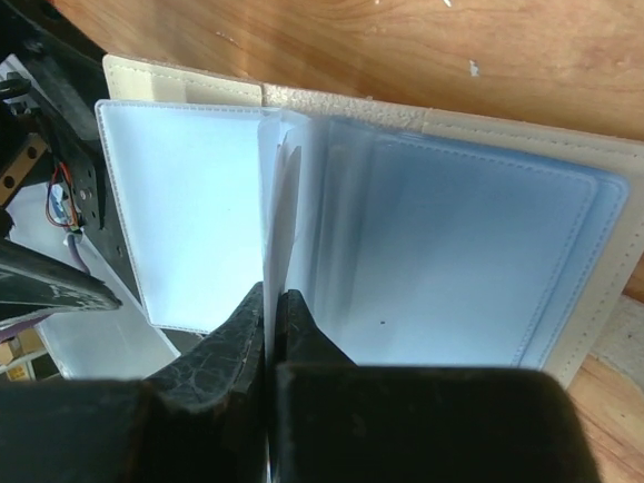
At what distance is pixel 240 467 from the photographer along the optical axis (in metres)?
0.065

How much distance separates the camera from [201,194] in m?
0.148

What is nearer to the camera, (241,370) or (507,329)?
(241,370)

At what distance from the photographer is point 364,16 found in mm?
158

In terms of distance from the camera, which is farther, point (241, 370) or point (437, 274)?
point (437, 274)

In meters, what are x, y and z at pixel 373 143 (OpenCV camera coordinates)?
(0.013, -0.026, 0.126)

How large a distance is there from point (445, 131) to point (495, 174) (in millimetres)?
17

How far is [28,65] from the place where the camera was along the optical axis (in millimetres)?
206

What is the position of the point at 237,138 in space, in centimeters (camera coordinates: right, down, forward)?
(-2.4, -2.9, 13.4)

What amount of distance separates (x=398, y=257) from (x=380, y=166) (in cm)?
2.9

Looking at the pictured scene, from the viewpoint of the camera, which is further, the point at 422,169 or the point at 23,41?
the point at 23,41

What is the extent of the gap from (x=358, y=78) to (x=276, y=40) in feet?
0.147

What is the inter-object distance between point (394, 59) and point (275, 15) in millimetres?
60

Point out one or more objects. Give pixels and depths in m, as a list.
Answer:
- card holder [453,250]: 0.137 m

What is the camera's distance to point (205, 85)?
0.135m

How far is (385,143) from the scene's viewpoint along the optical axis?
12.5cm

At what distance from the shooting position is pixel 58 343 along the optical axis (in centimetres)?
73.6

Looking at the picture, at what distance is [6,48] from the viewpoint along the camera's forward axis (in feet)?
0.659
